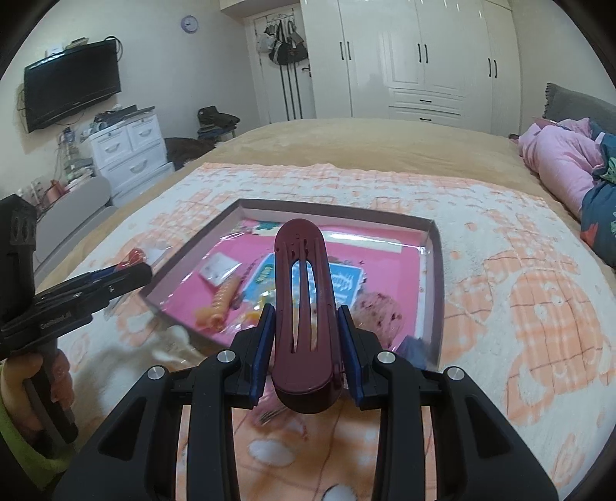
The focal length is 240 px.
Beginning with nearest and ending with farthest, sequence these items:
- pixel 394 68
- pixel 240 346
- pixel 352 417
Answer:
pixel 240 346
pixel 352 417
pixel 394 68

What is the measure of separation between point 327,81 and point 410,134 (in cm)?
172.6

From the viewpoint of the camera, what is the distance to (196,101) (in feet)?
6.119

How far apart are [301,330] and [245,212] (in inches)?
12.64

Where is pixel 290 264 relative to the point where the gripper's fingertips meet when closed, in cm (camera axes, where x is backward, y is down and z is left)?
(-0.4, -3.1, 0.9)

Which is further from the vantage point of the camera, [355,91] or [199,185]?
[355,91]

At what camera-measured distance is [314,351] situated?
90 mm

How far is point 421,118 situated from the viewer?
1.952 meters

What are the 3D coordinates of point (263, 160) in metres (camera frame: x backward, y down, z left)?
(-0.675, -0.284, 0.129)

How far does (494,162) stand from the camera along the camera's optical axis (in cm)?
60.5

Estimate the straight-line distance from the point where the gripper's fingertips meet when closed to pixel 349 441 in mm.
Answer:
107

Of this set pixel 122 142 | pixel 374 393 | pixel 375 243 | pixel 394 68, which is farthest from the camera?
pixel 394 68

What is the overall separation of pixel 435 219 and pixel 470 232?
62 millimetres

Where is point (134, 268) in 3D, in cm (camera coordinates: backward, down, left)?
(-14.9, 1.1, 13.3)

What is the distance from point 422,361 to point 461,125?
269.6 centimetres

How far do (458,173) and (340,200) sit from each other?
37.6 centimetres

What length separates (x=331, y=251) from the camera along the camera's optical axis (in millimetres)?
304

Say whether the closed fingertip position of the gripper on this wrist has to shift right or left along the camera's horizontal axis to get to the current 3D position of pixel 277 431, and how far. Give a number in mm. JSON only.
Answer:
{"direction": "left", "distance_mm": 23}

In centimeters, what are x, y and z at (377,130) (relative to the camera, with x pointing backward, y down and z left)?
(-97.2, -58.2, -33.7)

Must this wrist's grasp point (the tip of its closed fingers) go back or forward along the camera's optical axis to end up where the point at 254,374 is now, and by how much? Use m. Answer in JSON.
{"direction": "back", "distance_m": 0.057}

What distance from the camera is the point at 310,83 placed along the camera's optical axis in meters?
2.463

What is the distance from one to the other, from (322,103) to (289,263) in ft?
8.661

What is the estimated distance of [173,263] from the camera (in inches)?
10.74

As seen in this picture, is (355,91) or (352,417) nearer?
(352,417)

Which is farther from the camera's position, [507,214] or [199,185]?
[199,185]

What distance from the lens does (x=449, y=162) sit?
575 mm

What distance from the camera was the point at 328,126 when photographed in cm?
113.8
